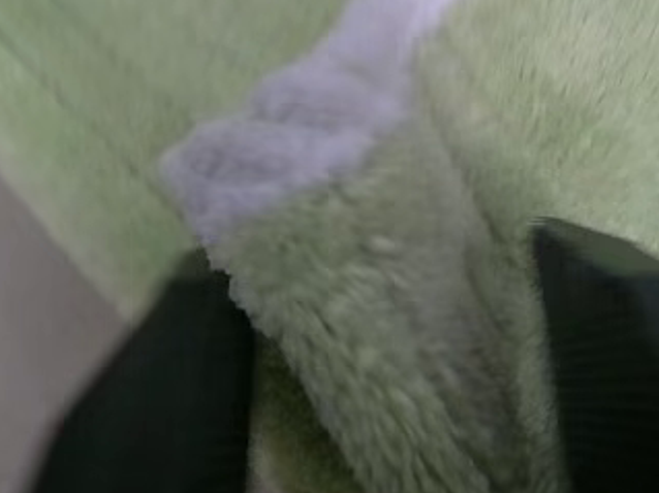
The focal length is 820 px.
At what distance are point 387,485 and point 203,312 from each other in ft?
0.078

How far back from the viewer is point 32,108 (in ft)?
0.390

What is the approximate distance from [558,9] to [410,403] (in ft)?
0.253

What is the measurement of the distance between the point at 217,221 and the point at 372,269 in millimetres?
17

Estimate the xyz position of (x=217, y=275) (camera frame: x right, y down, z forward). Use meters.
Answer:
(-0.010, 0.003, 0.075)

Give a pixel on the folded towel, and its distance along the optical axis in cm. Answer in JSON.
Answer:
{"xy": [372, 265], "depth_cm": 8.3}

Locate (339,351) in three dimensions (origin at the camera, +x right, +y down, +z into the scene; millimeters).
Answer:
(1, 9, 75)

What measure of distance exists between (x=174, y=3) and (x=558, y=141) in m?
0.064

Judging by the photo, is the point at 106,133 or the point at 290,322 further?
the point at 106,133

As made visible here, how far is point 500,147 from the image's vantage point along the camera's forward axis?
0.365ft

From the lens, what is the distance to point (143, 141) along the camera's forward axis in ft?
0.374

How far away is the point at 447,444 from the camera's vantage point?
0.076 m

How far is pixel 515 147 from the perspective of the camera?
0.112 meters

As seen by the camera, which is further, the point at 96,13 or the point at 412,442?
the point at 96,13

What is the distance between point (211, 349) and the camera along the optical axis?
0.224 ft

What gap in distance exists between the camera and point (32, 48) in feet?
0.407

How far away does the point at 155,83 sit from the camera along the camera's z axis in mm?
119
